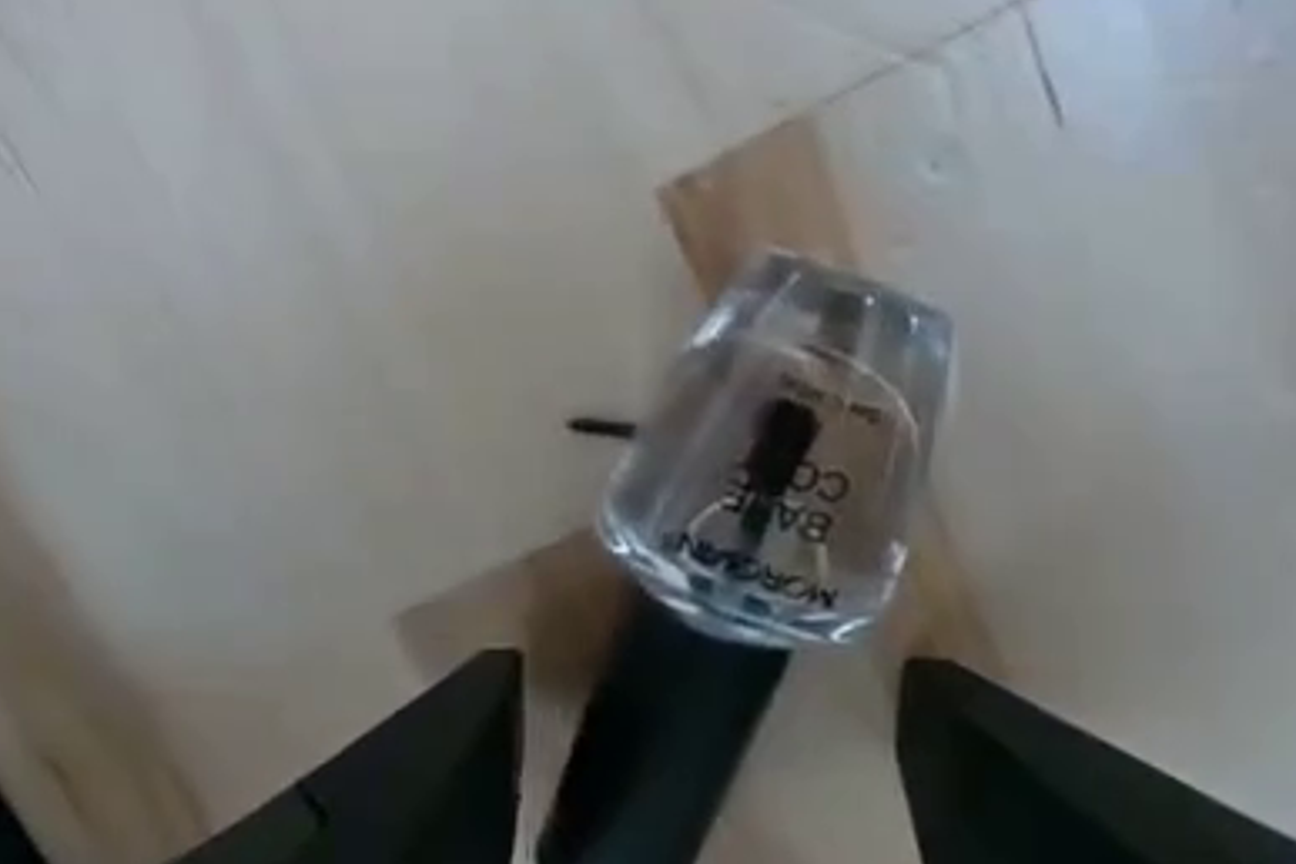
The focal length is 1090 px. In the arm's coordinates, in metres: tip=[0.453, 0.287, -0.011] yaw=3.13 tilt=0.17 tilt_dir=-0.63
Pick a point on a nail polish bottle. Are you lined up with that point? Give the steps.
Nail polish bottle: pixel (751, 544)
Where the gripper would land: (718, 697)
Error right in the picture ≈ 0.003 m
Error up in the picture ≈ 0.021 m
Picture right, in the arm's axes = (cos(yaw), sin(yaw)) = (cos(3.13), sin(3.13)) = (-1.000, 0.012)
Picture up, in the arm's axes = (-sin(yaw), cos(yaw)) = (-0.012, -1.000)
Move = error right × picture right + error up × picture up = 0.003 × (-1.000, 0.012) + 0.021 × (-0.012, -1.000) = (-0.003, -0.021) m
Target = tip + move = (0.453, 0.287) + (-0.003, -0.021) = (0.450, 0.266) m
Distance to move = √((-0.003)² + (-0.021)²) = 0.021 m
Lined up (within 0.02 m)? 0.021 ≥ 0.02, so no
